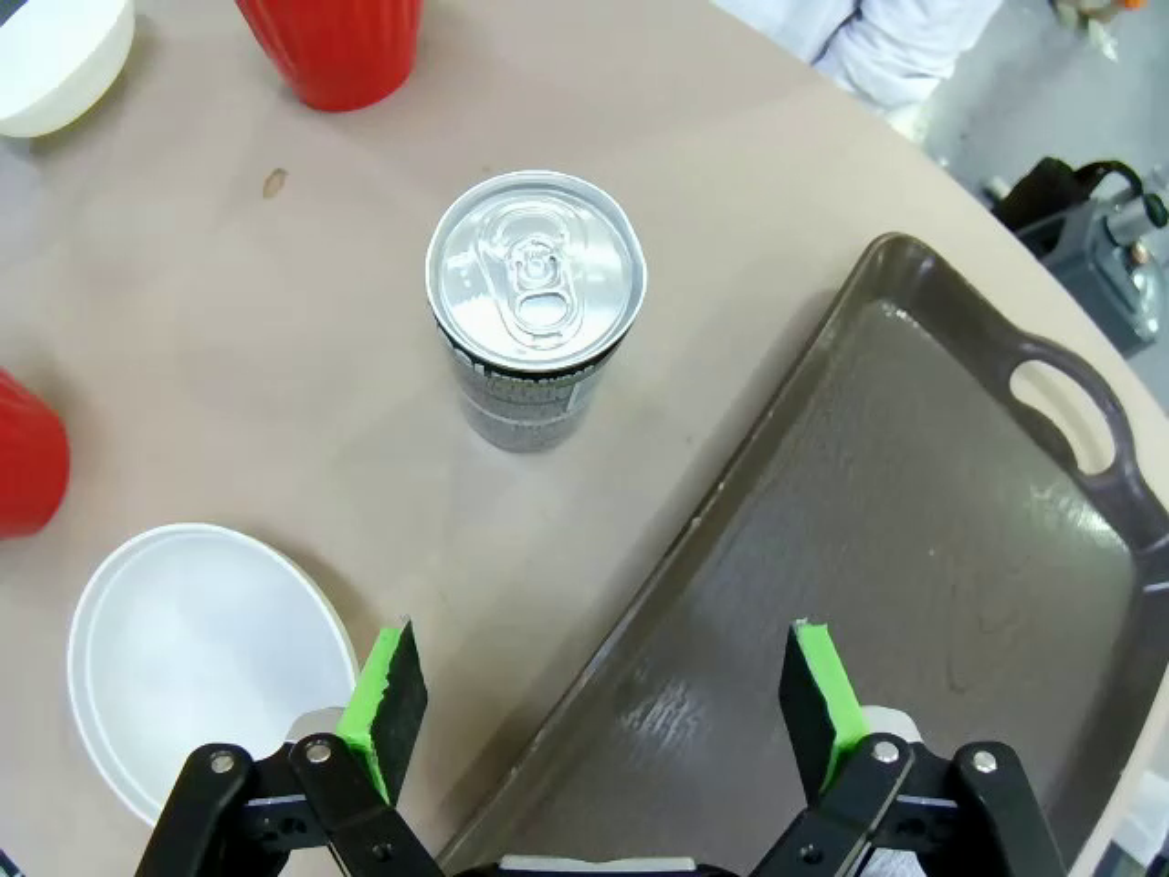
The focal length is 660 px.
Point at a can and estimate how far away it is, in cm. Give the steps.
Position in the image: (534, 256)
Edges: (445, 337), (645, 273)
Apparent span = sqrt((645 - 445)^2 + (337 - 273)^2) = 210 px
True span: about 4.8 cm
Distance = focal length * true span / apparent span = 660 * 4.8 / 210 = 15.1 cm
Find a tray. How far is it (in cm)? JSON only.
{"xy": [899, 503], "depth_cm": 26.6}
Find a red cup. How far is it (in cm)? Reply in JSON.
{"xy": [33, 446], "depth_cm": 19.5}
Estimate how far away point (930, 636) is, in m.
0.26
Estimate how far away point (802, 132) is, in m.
0.29
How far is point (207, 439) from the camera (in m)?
0.24
